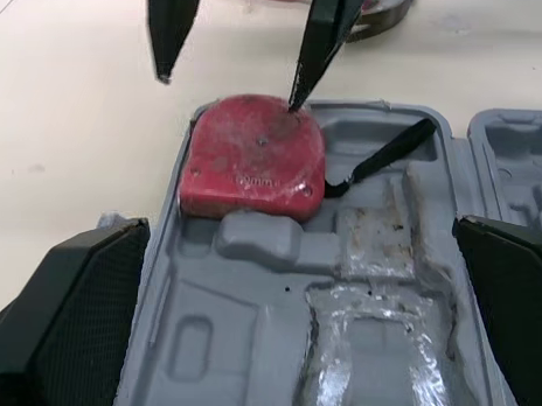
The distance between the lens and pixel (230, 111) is 0.212 m.
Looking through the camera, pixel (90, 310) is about 0.069 m away.
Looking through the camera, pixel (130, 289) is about 0.089 m away.
